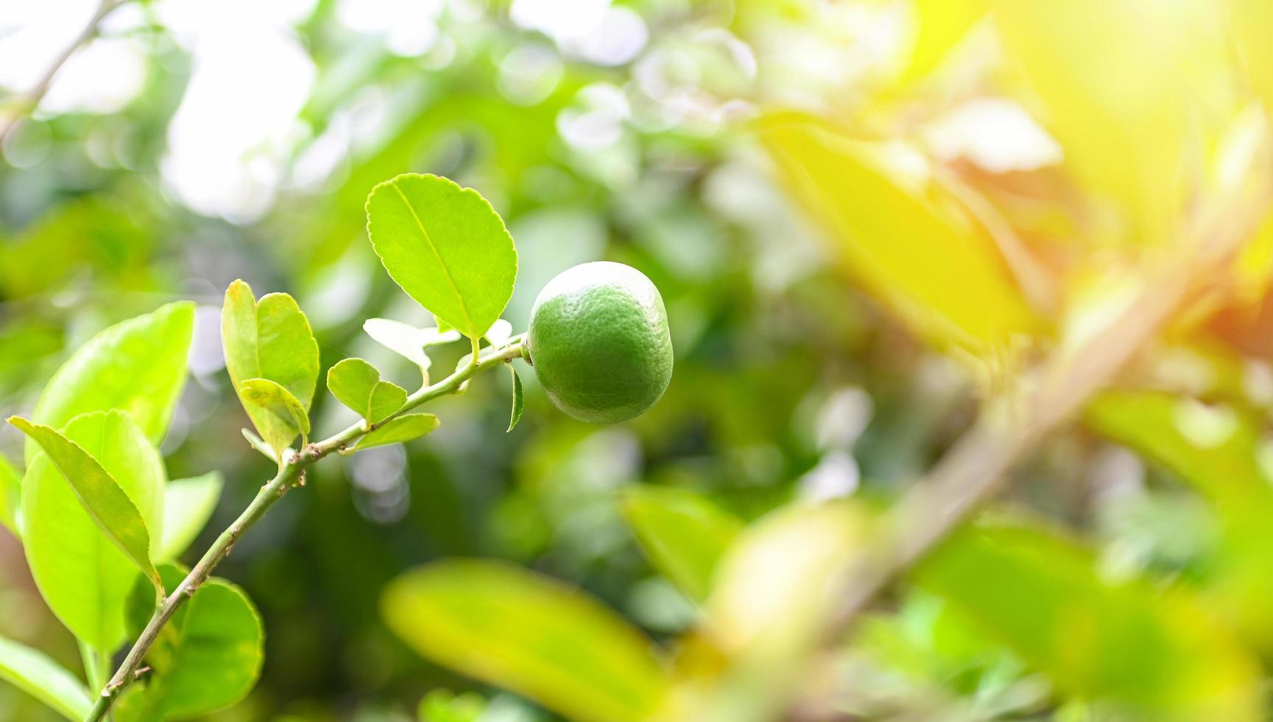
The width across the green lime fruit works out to 0.041 m.
